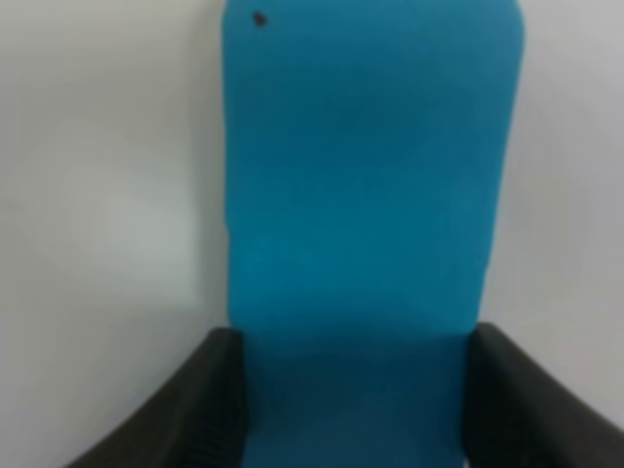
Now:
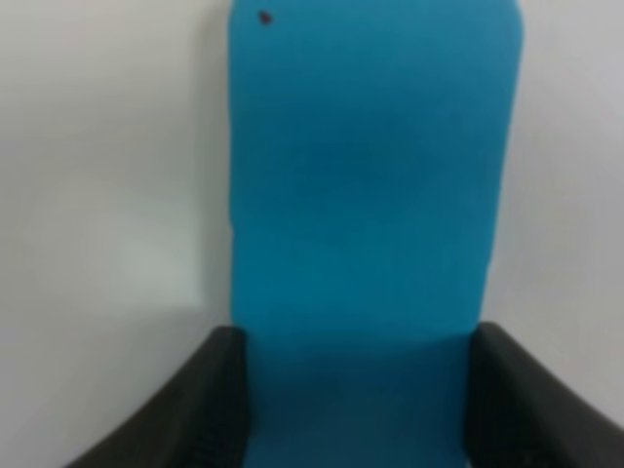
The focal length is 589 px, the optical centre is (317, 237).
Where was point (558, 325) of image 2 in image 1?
[569, 286]
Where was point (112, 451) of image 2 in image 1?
on the gripper
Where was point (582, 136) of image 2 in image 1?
[608, 88]
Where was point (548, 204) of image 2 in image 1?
[568, 159]
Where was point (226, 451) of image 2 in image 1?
on the gripper
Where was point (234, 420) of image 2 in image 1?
on the gripper
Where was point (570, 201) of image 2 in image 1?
[592, 157]
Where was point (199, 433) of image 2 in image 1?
on the gripper
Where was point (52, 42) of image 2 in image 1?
out of view
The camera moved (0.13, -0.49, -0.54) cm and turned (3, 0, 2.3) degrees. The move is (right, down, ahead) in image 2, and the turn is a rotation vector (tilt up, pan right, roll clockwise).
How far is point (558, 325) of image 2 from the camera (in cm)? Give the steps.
Match in image 1: (569, 286)
Lens distortion: small
With the camera's turn undone = (569, 286) rotated by (-3, 0, -2.3) degrees = (573, 307)
Parallax in y = 307 - 325 = -18 px
Pixels from centre = 307 - 237 = 70 px
Depth = (focal length * move down - pixels from centre * move ahead) / parallax = (589 * (-0.49) - 70 * (-0.54)) / (-18) = (-288.61 - (-37.8)) / (-18) = -250.81 / (-18) = 13.9 cm
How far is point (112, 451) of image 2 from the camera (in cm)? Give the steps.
Match in image 1: it moves with the camera, so can't triangulate
Depth ≈ 8.0 cm
